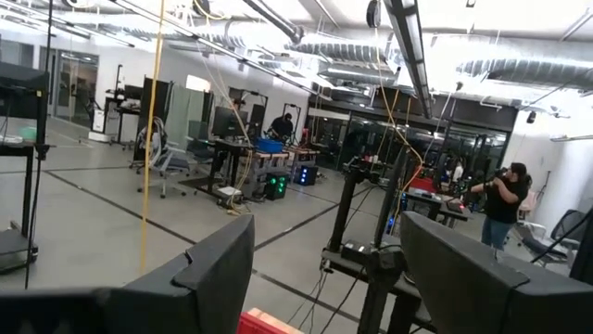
Using depth, how far is the surface at x=265, y=229 from the surface at x=65, y=235?
A: 2.13 m
B: 1.42 m
Answer: A
Say how far the surface at x=447, y=219 is from the surface at x=535, y=81.
A: 0.26 m
B: 1.02 m
C: 2.00 m
D: 0.52 m
Answer: C
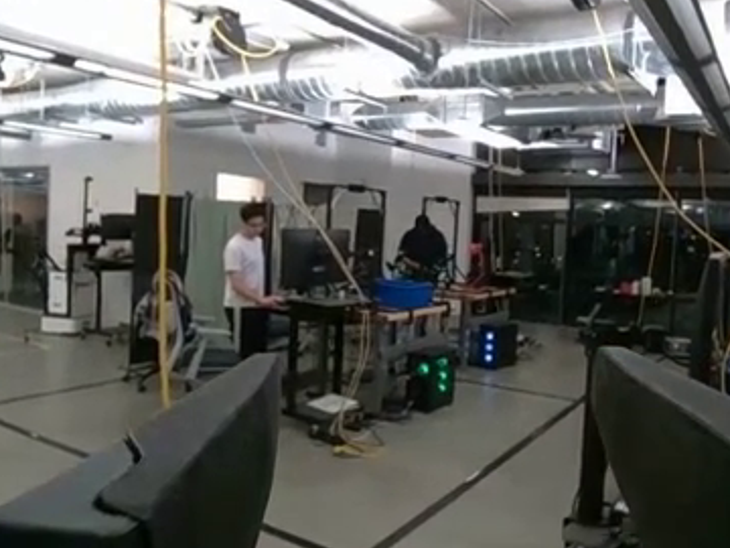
Using depth, how far is the surface at x=321, y=258 from the surface at x=396, y=528?
A: 1.05 m
B: 2.13 m
Answer: B
Say how far the surface at x=78, y=118 is from the surface at x=366, y=392.
A: 6.74 m
B: 3.65 m
Answer: B
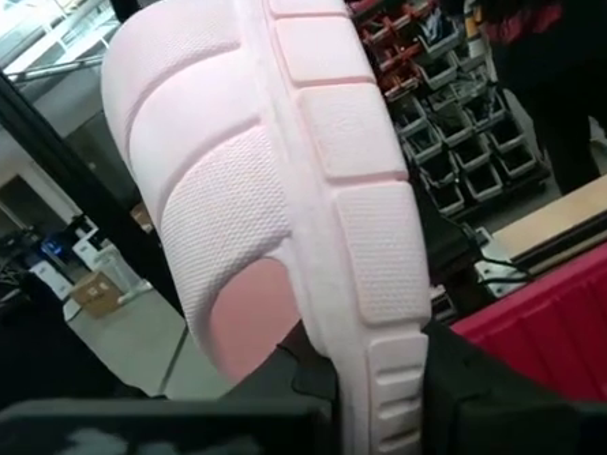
Using depth, how far is the surface at x=392, y=413 from the surface at x=190, y=52?
A: 0.08 m
B: 0.04 m
C: 0.16 m
D: 0.02 m
Answer: A
Say how far the surface at x=480, y=123 is from the surface at x=454, y=78.
A: 0.14 m
B: 0.46 m
C: 0.25 m
Answer: C
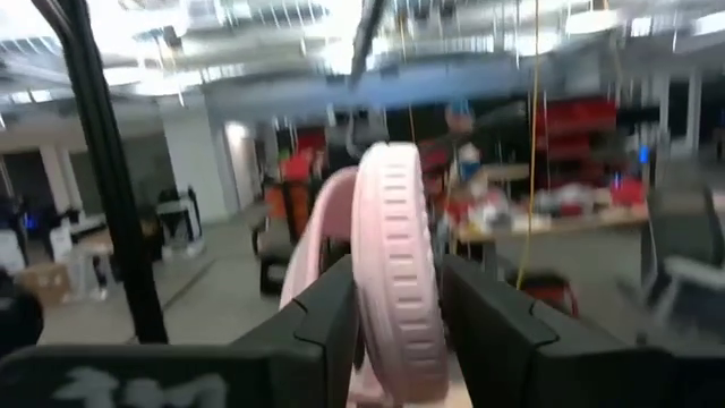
Using depth, how far is the surface at x=491, y=263 from the surface at x=332, y=349?
A: 5.02 m
B: 0.82 m
C: 1.50 m
D: 2.75 m
Answer: D
Say how far the surface at x=287, y=226 is from the surface at x=108, y=134.
A: 2.06 m
B: 3.20 m
Answer: A
